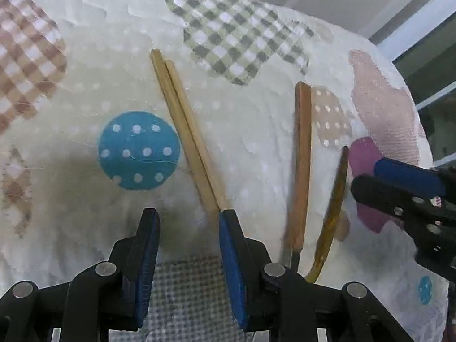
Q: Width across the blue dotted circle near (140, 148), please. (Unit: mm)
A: Something like 41 mm.
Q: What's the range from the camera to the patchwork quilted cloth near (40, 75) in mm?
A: The camera is 134 mm from the patchwork quilted cloth near (40, 75).
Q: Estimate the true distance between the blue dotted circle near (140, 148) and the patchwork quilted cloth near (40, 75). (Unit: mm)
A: The distance is about 71 mm.
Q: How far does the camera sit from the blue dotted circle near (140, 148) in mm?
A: 137 mm from the camera.
